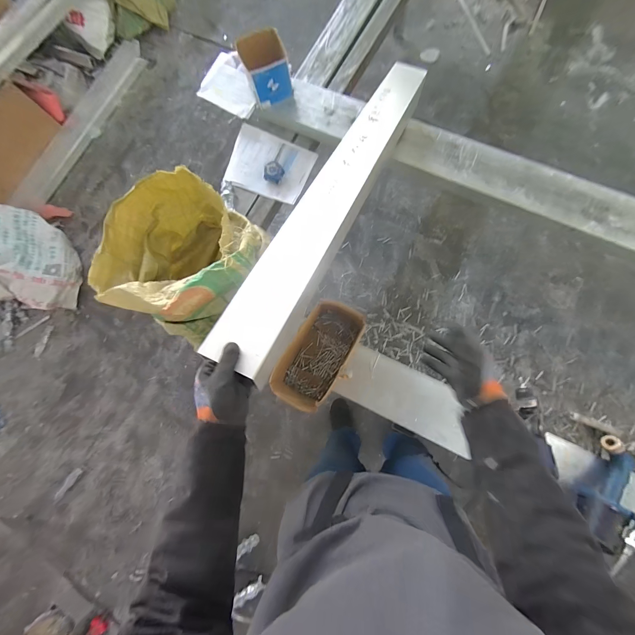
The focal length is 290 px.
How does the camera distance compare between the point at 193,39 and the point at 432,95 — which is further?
the point at 193,39

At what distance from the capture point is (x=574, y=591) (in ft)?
0.978

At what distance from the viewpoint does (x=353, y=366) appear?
0.783 m

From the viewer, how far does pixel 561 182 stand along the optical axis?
826 mm

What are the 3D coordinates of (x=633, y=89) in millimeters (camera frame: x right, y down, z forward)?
(1686, -1213, 1530)

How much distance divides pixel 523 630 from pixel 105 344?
1.833 m

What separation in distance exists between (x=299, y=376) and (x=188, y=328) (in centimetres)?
31.1

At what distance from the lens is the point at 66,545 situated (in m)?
1.358

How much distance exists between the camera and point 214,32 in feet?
5.976

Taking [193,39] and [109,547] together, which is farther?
[193,39]

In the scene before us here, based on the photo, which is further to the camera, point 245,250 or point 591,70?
point 591,70

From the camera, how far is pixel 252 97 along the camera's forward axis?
98.2cm

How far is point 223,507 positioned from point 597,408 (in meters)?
1.623

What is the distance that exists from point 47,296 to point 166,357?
70.5 centimetres

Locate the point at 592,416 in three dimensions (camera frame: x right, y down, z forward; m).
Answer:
(1.198, 0.431, 1.250)

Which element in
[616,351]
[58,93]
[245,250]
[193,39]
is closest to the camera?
[245,250]

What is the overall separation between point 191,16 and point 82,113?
3.105ft

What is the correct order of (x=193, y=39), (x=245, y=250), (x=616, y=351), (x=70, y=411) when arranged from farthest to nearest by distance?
1. (x=193, y=39)
2. (x=70, y=411)
3. (x=616, y=351)
4. (x=245, y=250)

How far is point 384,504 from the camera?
47.0 cm

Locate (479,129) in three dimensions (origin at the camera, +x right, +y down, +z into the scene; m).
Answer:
(0.896, -1.040, 1.584)

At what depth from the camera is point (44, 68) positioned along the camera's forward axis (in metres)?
1.692

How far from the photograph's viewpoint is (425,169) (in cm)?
87.1

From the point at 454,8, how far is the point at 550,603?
101.25 inches
